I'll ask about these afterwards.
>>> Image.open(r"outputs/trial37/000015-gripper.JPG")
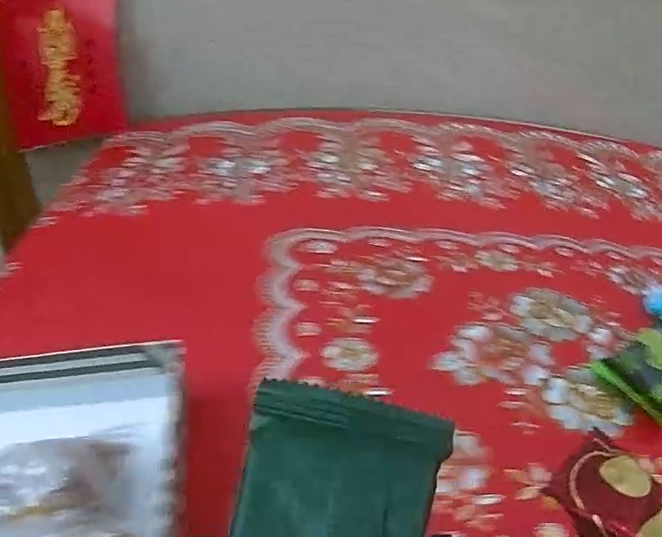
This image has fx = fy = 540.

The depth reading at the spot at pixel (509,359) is 30.1 cm.
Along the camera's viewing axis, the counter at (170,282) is 35.7 cm out.
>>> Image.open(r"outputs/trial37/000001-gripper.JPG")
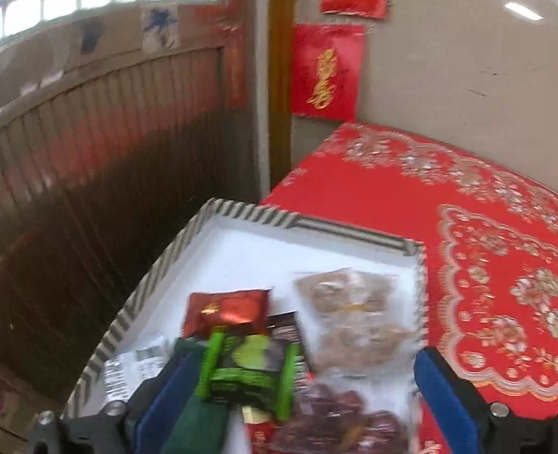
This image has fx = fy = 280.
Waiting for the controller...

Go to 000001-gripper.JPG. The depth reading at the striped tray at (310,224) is 27.4 cm.
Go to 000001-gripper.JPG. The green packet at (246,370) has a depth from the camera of 15.1 cm.
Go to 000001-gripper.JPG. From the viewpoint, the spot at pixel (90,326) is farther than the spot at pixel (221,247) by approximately 6.7 cm.
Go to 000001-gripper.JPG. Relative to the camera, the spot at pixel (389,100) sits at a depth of 60.3 cm.
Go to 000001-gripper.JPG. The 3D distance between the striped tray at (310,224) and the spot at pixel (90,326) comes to 38.2 cm.
